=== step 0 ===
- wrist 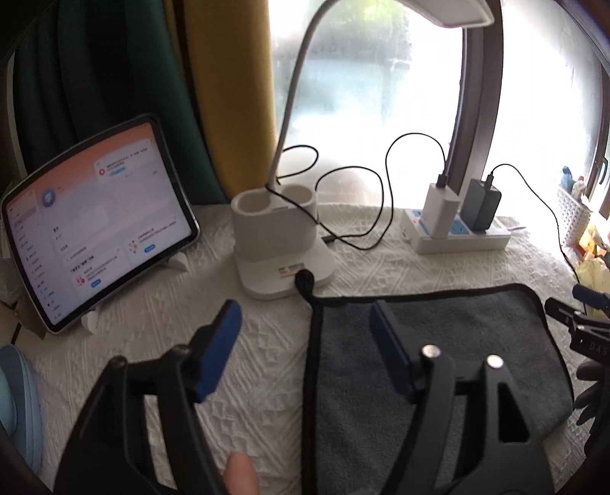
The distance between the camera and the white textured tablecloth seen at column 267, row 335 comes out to 19.7 centimetres.
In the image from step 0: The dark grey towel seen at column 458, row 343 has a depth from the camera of 17.2 centimetres.
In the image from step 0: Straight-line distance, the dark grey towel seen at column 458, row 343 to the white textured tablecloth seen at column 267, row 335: 18.0 centimetres.
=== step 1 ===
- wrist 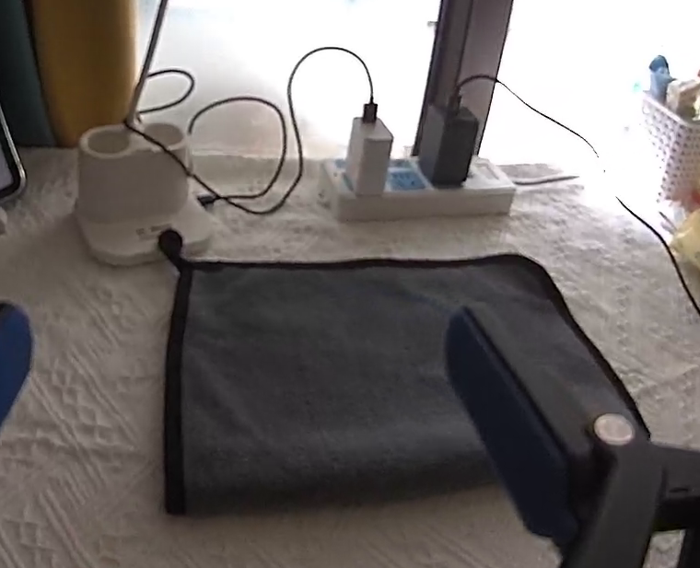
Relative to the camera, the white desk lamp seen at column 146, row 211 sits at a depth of 43.5 centimetres.
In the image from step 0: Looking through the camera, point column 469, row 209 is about 27.4 centimetres away.
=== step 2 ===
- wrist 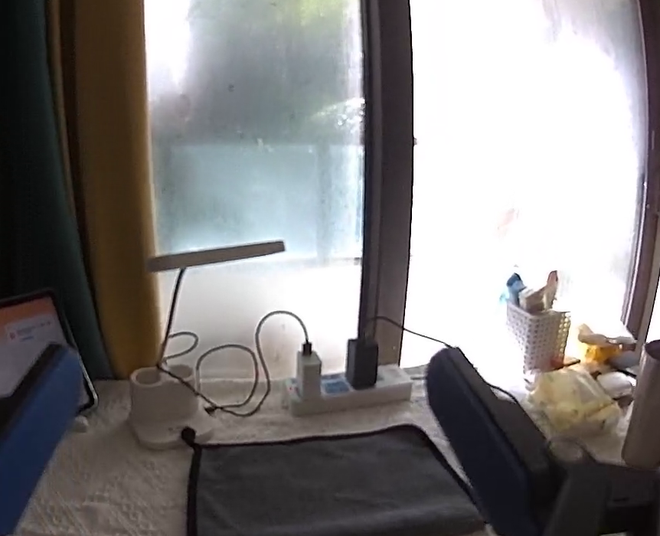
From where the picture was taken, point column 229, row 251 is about 45.4 centimetres away.
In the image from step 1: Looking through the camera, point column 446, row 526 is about 29.3 centimetres away.
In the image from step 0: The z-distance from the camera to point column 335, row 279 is 25.0 centimetres.
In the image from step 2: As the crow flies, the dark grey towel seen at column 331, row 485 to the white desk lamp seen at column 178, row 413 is 23.5 centimetres.
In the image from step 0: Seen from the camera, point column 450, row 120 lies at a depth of 37.1 centimetres.
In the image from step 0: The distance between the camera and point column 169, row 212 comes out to 24.7 centimetres.
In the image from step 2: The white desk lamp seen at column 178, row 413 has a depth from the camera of 59.3 centimetres.
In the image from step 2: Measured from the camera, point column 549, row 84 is 89.7 centimetres away.
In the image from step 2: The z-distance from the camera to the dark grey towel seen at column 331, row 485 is 49.7 centimetres.
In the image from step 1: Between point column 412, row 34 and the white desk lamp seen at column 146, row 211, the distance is 42.5 centimetres.
